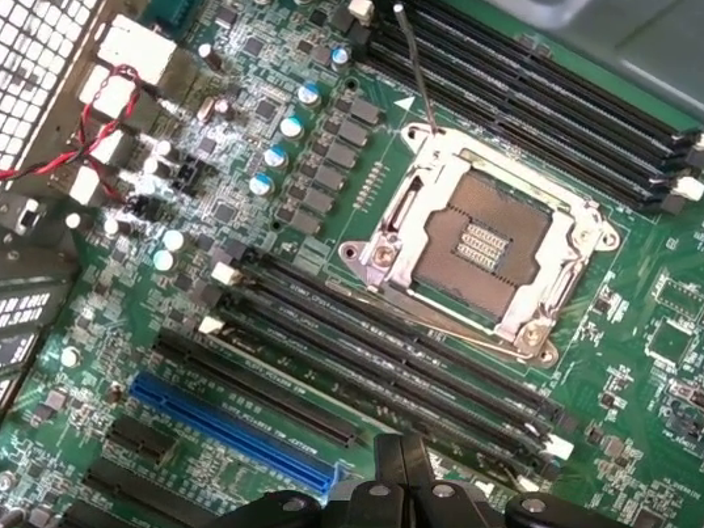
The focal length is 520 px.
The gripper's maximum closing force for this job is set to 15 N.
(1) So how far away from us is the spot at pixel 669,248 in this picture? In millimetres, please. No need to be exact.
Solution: 217 mm
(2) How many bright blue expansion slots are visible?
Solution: One slot.
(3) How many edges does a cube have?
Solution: A cube has twelve edges.
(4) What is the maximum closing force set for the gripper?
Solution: The maximum closing force is set to 15 N.
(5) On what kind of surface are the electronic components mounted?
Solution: The components are mounted on a green printed circuit board.
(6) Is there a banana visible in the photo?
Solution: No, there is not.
